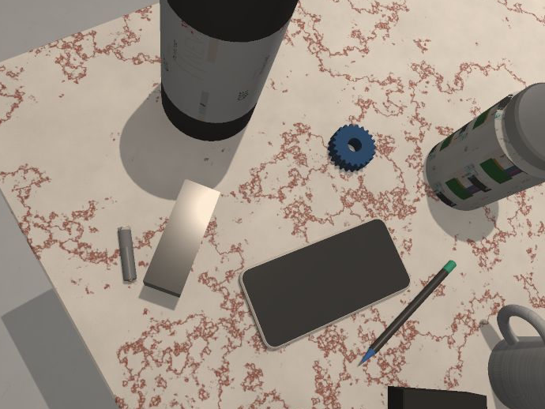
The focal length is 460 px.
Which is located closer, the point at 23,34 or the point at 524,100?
the point at 524,100

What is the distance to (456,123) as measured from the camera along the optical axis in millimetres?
494

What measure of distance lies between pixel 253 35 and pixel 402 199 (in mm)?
245

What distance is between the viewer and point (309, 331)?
393 millimetres

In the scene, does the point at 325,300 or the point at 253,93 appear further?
the point at 325,300

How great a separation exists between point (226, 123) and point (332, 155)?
11.3 centimetres

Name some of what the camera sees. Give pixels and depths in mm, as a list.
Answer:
- battery [126, 253]: 374 mm
- pen [408, 310]: 418 mm
- jar [509, 148]: 361 mm
- phone [323, 282]: 407 mm

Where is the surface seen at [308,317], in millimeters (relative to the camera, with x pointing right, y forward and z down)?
(31, 396, 97)

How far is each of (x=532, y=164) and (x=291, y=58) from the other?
0.24m

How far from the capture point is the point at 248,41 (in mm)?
283

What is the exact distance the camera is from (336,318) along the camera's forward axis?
0.40 meters

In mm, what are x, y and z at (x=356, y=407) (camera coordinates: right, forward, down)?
(72, 393, 173)

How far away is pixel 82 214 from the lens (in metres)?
0.39

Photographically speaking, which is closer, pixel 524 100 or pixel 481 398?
pixel 524 100

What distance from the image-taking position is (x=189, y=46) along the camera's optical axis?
0.30 m

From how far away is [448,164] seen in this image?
16.80 inches

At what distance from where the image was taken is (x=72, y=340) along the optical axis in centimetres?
111.4

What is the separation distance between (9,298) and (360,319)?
1.00 m
